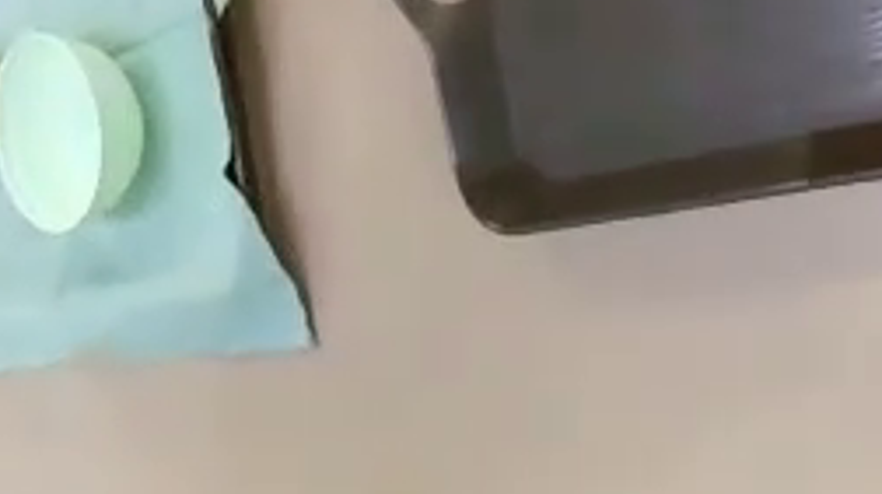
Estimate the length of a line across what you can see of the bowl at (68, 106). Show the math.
Actual span ≈ 10.5 cm
Opposite edges: (68, 40), (68, 229)
Apparent span = 229 − 40 = 189 px
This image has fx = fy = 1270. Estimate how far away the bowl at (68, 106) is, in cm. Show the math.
Depth = focal length × actual span / apparent span = 1270 × 10.5 / 189 = 70.6 cm
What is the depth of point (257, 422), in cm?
69.9
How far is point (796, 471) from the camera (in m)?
0.465
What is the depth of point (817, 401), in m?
0.453
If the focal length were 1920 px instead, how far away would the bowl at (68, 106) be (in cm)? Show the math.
Depth = focal length × actual span / apparent span = 1920 × 10.5 / 189 = 106.7 cm
